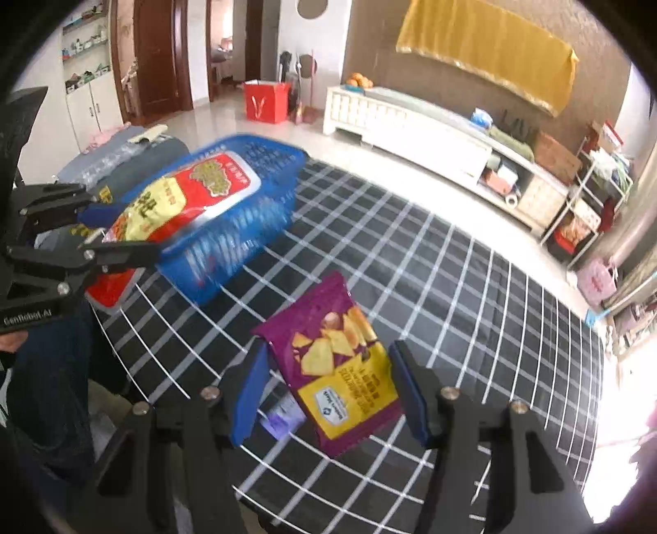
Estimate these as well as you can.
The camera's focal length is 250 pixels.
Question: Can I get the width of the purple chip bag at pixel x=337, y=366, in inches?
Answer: 1.8 in

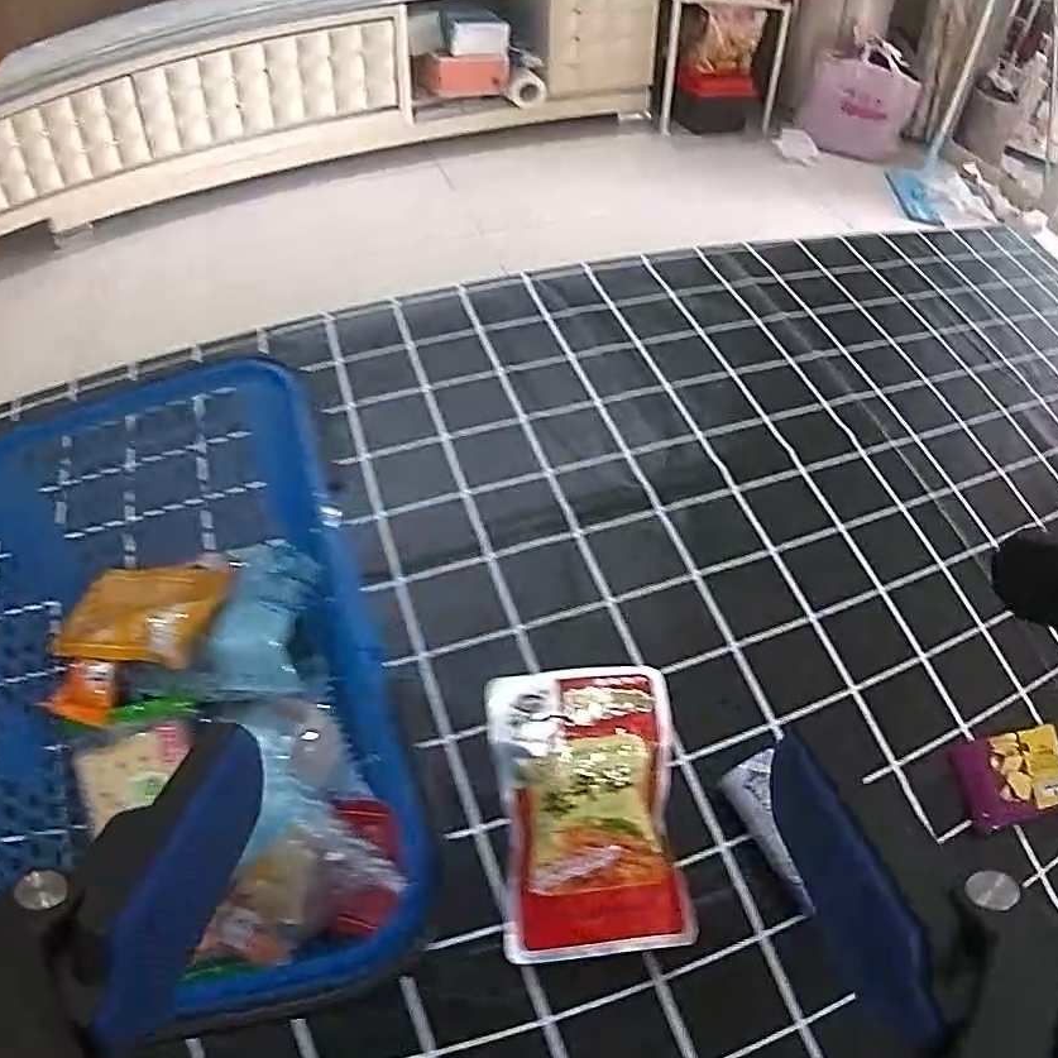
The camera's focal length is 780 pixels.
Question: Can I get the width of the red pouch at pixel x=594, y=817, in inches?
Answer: 2.7 in

